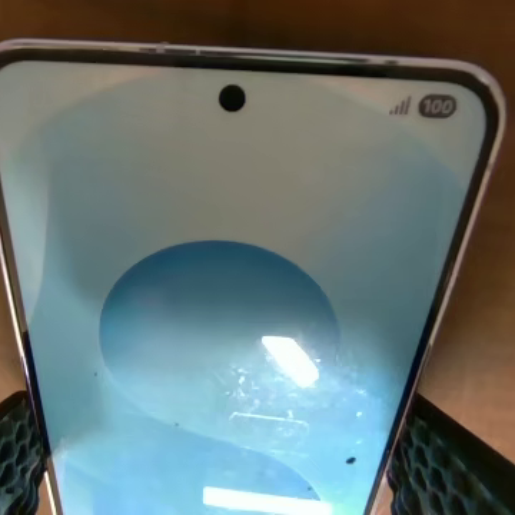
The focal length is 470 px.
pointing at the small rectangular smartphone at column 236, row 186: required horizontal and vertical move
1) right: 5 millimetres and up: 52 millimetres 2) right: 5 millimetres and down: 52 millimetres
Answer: 1
